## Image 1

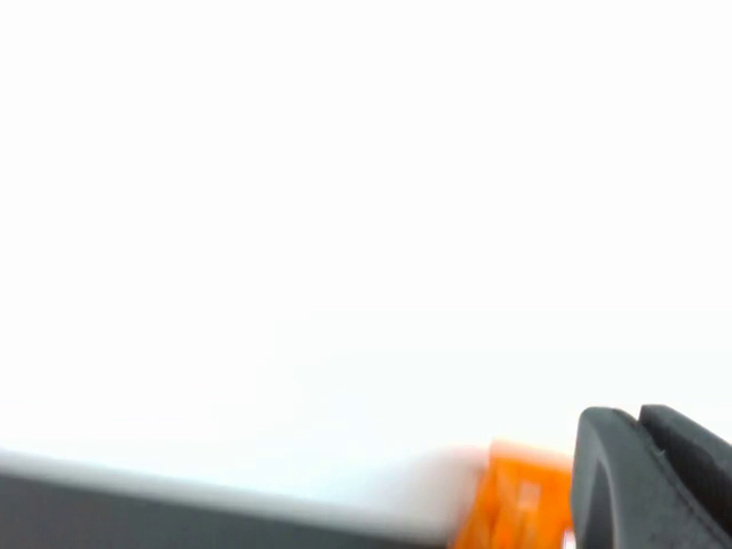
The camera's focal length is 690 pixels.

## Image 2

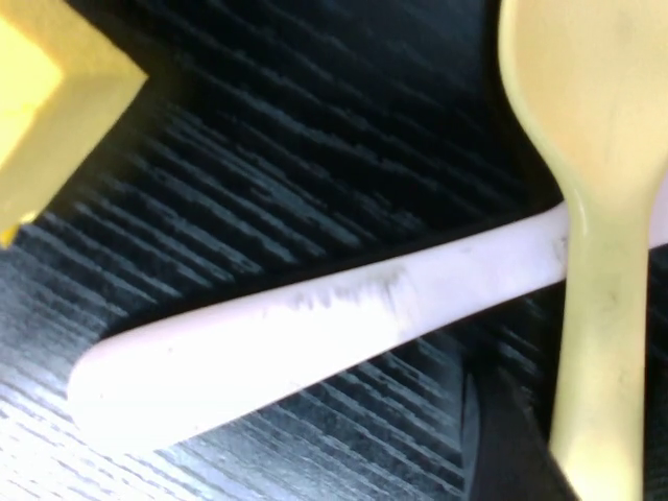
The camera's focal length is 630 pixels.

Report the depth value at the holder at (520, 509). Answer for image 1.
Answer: 62.9 cm
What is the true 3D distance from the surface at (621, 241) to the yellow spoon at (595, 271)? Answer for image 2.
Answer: 0.7 cm
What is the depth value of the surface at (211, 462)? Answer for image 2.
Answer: 12.4 cm
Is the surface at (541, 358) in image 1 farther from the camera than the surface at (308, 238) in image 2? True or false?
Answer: true
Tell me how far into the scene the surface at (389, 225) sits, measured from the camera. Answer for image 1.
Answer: 58.3 cm
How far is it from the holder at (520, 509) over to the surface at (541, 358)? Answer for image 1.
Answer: 13.8 cm
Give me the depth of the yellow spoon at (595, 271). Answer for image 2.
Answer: 11.3 cm
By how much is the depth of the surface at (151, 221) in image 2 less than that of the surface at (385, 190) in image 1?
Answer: 45.4 cm
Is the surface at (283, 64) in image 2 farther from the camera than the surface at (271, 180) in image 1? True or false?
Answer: false
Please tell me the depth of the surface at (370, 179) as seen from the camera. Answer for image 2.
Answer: 11.5 cm
